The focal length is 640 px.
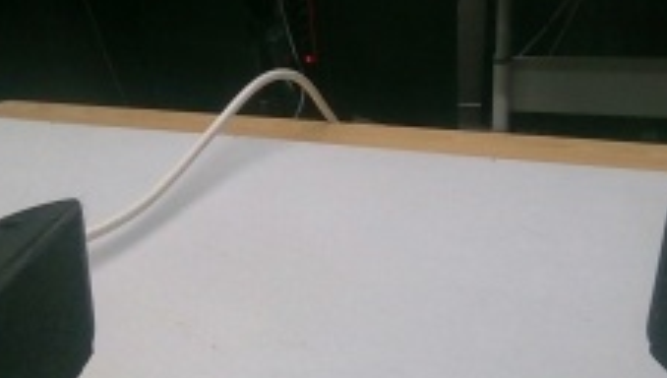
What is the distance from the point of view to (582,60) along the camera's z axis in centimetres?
174.8

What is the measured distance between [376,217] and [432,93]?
69.39 inches

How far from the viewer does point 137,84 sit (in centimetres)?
170.0

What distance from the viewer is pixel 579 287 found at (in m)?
0.305

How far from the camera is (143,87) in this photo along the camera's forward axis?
1.711m

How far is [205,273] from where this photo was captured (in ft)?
1.095

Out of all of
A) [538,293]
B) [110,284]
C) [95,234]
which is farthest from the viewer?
[95,234]

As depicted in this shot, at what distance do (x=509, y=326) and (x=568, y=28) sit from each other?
6.426 ft

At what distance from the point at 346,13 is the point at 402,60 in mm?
261

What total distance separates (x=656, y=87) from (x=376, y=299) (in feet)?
5.385

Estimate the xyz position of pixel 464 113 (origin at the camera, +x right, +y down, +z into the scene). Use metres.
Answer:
(0.413, -0.239, 2.064)

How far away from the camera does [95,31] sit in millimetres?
1657

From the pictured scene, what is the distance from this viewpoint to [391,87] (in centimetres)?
218.9

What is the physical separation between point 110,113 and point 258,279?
40.3 cm

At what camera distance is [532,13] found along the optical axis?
2.107m

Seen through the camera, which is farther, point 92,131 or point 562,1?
point 562,1

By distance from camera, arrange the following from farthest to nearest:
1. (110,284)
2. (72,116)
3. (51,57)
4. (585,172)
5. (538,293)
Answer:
(51,57)
(72,116)
(585,172)
(110,284)
(538,293)

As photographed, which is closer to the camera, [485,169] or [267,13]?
[485,169]

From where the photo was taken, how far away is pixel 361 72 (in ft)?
7.341

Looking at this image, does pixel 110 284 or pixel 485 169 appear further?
pixel 485 169

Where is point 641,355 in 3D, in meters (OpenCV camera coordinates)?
(0.122, 0.066, 0.262)

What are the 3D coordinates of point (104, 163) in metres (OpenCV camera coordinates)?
(-0.176, -0.019, 0.482)

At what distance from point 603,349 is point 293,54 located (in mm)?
1973
